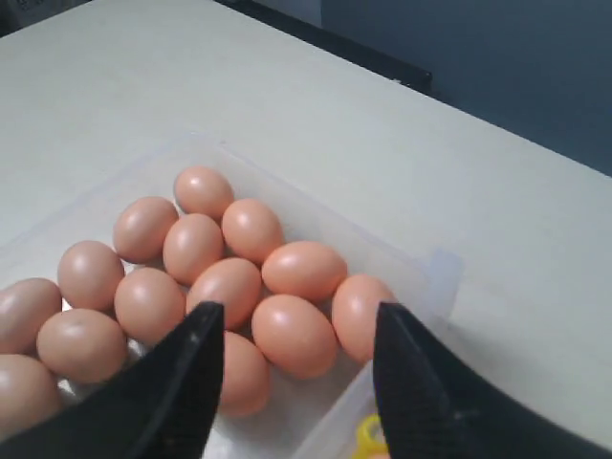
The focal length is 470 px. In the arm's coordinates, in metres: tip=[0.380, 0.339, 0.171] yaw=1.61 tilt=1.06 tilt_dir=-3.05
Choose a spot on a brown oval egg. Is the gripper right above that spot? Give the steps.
Brown oval egg: at (294, 335)
Going straight down, the gripper lands: below the image
Error right in the image ≈ -0.016 m
Error up in the image ≈ 0.070 m
Image right, in the arm's axes = (cos(yaw), sin(yaw)) = (cos(1.61), sin(1.61)) = (-0.039, 0.999)
Image up, in the arm's axes = (-sin(yaw), cos(yaw)) = (-0.999, -0.039)
Move = error right × image right + error up × image up = -0.016 × (-0.039, 0.999) + 0.070 × (-0.999, -0.039) = (-0.069, -0.019) m
New position = tip + move = (0.380, 0.339) + (-0.069, -0.019) = (0.311, 0.320) m
Length of the move = √((-0.069)² + (-0.019)²) = 0.072 m
Lined up (within 0.02 m)? 0.072 ≥ 0.02, so no
